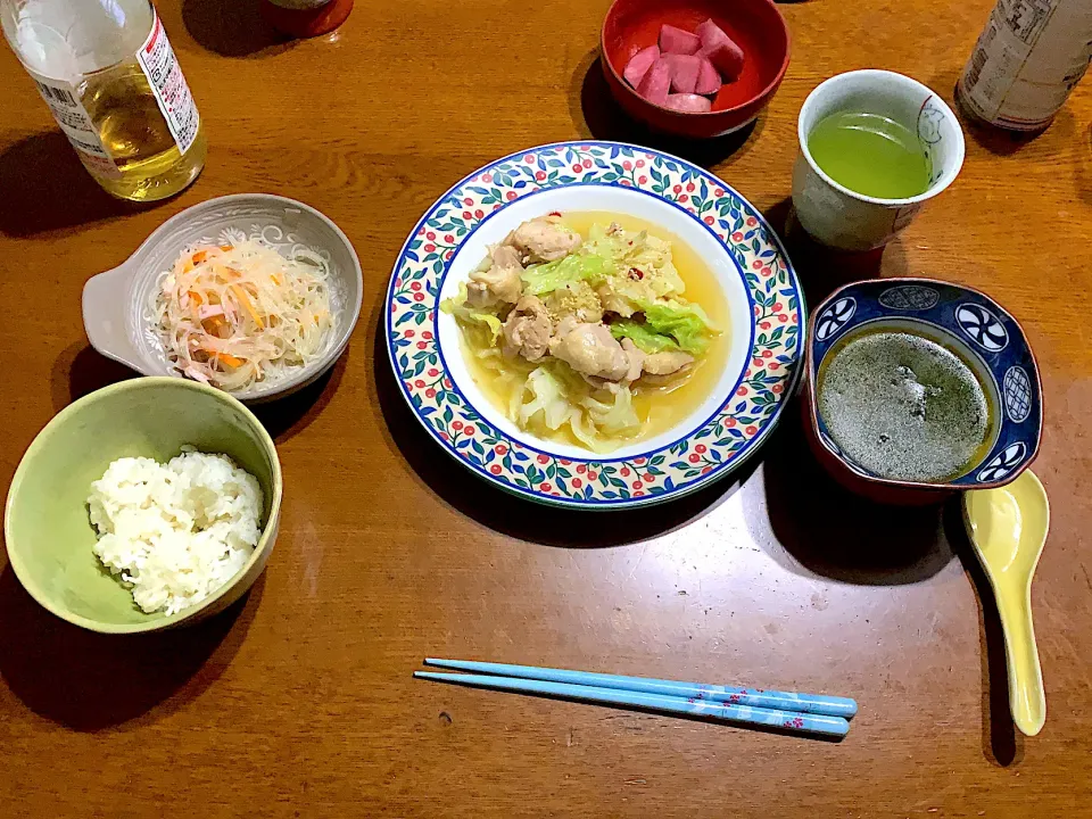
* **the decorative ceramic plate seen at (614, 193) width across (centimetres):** 22.7
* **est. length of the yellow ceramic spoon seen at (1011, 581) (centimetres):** 12.5
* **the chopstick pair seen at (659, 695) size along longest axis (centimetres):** 21.1
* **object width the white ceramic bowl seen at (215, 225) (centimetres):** 11.1
